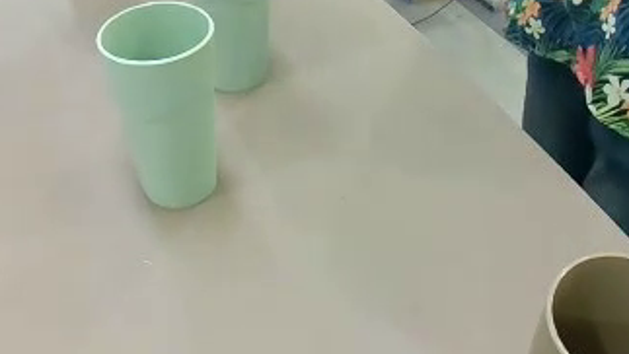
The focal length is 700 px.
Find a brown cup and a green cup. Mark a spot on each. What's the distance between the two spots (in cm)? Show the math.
Brown cup: pixel (616, 343), depth: about 37.3 cm
Green cup: pixel (180, 86), depth: about 50.5 cm
Gap in the image plane: about 32.0 cm
Depth gap = 50.5 - 37.3 = 13.2 cm
Straight-line distance = sqrt(gap in the image plane^2 + depth gap^2) = sqrt(32.0^2 + 13.2^2) = 34.6 cm
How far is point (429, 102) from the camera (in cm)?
69.9
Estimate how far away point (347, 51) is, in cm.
76.4
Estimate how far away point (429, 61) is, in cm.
75.2
